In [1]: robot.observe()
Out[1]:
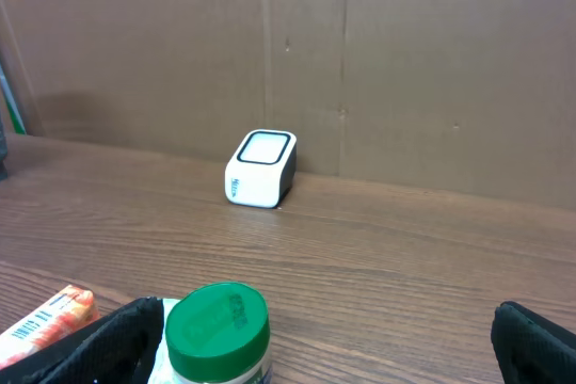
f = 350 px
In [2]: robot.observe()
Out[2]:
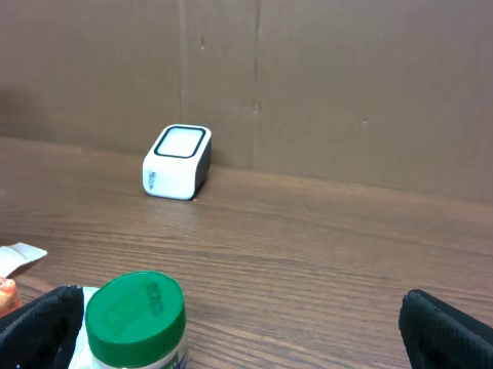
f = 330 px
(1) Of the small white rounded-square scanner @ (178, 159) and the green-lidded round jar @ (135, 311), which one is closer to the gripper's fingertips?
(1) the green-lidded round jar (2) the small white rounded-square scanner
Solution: (1)
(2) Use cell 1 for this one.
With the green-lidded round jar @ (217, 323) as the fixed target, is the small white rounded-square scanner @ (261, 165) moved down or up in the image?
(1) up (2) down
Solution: (2)
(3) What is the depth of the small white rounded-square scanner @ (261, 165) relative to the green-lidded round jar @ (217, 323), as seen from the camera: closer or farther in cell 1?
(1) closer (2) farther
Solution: (2)
